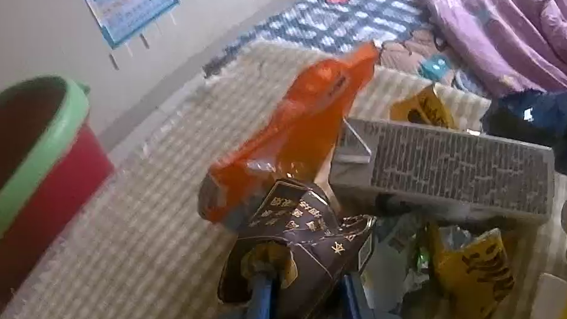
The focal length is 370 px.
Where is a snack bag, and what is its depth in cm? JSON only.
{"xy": [299, 133], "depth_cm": 18.4}
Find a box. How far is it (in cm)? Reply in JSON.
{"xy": [387, 166], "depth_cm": 17.2}
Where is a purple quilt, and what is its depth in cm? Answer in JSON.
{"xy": [528, 16], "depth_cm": 80.9}
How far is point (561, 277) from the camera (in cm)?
17.2
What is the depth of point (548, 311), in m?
0.129
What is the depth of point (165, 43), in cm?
159.4
